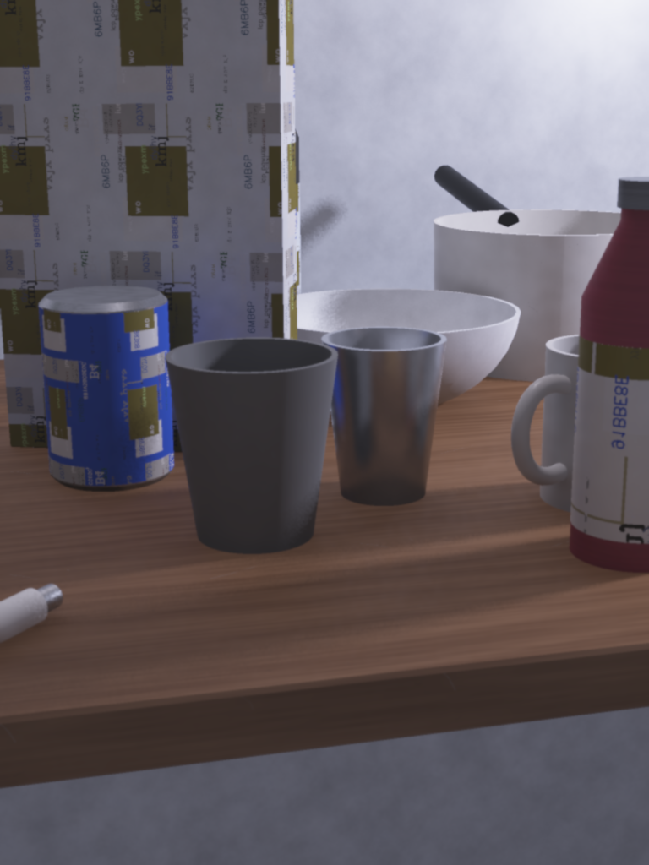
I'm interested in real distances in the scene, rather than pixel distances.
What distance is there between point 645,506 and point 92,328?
12.37 inches

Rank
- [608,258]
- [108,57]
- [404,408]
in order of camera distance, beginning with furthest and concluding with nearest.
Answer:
1. [108,57]
2. [404,408]
3. [608,258]

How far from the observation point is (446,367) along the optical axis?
86.2cm

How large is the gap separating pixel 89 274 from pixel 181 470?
0.447ft

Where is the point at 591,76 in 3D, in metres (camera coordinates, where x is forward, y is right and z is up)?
(1.420, 0.299, 0.398)

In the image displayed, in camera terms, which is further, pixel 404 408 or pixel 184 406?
pixel 404 408

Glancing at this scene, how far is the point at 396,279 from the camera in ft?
4.684

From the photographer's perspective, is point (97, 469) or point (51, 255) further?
point (51, 255)

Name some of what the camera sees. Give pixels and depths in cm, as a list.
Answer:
- can [106,387]: 71.7 cm

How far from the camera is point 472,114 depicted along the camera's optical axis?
139.9 cm

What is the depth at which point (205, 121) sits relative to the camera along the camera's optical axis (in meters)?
0.756

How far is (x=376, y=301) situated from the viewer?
1.025m

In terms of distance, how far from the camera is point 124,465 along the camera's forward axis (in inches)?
28.78

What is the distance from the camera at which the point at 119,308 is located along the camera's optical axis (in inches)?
27.91

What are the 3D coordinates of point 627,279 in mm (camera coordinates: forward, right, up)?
(583, 139, 70)

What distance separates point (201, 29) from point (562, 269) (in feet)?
1.175

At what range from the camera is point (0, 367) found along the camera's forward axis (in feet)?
3.476

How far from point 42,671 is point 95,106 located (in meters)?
0.385
